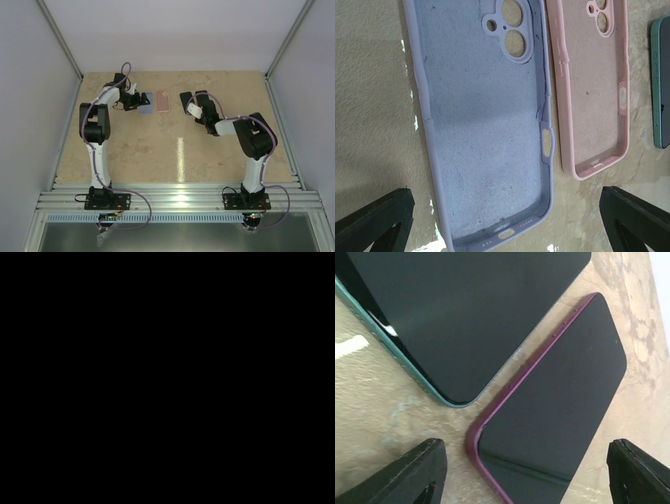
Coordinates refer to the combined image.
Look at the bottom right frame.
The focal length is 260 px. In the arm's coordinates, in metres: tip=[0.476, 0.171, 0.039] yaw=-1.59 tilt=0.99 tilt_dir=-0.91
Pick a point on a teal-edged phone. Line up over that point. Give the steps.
Teal-edged phone: pixel (457, 291)
Where the gripper would land: (488, 446)
Gap right in the picture ≈ -0.018 m
Gap up in the picture ≈ 0.062 m
Picture right, in the arm's axes = (cos(yaw), sin(yaw)) = (cos(-1.59), sin(-1.59)) = (-0.019, -1.000)
Picture up, in the arm's axes = (-sin(yaw), cos(yaw)) = (1.000, -0.019)
Move = gap right × picture right + gap up × picture up = -0.018 × (-0.019, -1.000) + 0.062 × (1.000, -0.019) = (0.062, 0.017) m
Target = tip + move = (0.476, 0.171) + (0.062, 0.017) = (0.538, 0.188) m
Distance to move = √(0.062² + 0.017²) = 0.064 m
Already lined up (within 0.02 m)? 0.064 ≥ 0.02, so no
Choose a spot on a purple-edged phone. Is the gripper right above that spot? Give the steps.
Purple-edged phone: pixel (558, 405)
Where the gripper would land: (488, 446)
Gap right in the picture ≈ 0.050 m
Gap up in the picture ≈ 0.015 m
Picture right, in the arm's axes = (cos(yaw), sin(yaw)) = (cos(-1.59), sin(-1.59)) = (-0.019, -1.000)
Picture up, in the arm's axes = (-sin(yaw), cos(yaw)) = (1.000, -0.019)
Move = gap right × picture right + gap up × picture up = 0.050 × (-0.019, -1.000) + 0.015 × (1.000, -0.019) = (0.014, -0.050) m
Target = tip + move = (0.476, 0.171) + (0.014, -0.050) = (0.490, 0.121) m
Distance to move = √(0.014² + (-0.050)²) = 0.052 m
Lined up (within 0.02 m)? 0.052 ≥ 0.02, so no
